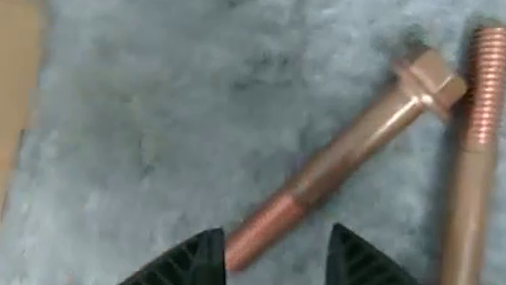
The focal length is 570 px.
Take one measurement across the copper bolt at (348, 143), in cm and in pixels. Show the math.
True span ≈ 5.9 cm
Opposite edges: (245, 220), (449, 68)
Span in the image = √((449 - 245)² + (220 - 68)²) = 254 px
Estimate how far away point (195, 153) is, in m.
0.14
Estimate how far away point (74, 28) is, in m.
0.14
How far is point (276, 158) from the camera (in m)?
0.14
